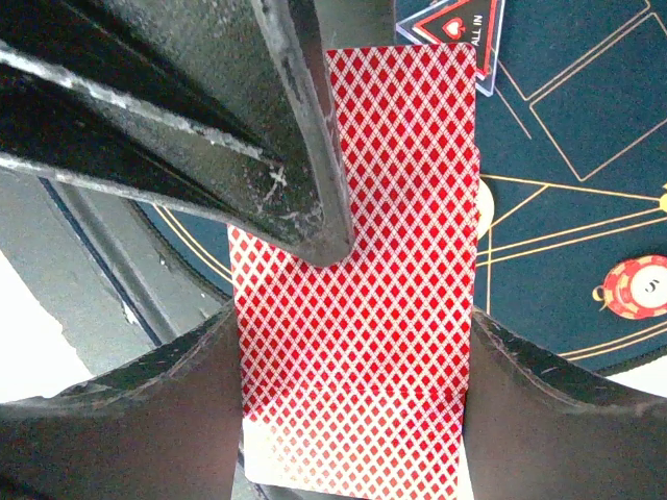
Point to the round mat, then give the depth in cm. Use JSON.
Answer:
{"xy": [585, 125], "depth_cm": 27.4}

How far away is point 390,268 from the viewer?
0.112 m

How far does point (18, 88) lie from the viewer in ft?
0.245

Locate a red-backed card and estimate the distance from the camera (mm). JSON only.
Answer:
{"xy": [381, 208], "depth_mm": 110}

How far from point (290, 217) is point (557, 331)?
10.51 inches

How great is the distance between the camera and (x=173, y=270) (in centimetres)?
32.2

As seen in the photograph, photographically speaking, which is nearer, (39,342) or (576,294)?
(576,294)

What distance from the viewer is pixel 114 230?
1.051ft

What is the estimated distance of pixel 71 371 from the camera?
1.128ft

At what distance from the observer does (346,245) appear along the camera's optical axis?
104mm

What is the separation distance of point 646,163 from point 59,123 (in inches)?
12.43

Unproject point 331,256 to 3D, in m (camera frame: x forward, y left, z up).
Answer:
(0.108, 0.000, -0.002)

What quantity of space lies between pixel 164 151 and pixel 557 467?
3.37 inches

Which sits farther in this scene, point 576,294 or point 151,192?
point 576,294

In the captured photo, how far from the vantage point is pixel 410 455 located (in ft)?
0.402

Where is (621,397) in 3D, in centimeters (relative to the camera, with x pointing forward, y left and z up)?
(6.3, -4.2, -2.2)

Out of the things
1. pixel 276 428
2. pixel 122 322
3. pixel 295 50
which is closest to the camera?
pixel 295 50

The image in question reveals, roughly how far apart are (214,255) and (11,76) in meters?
0.246

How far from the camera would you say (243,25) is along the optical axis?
6.4cm
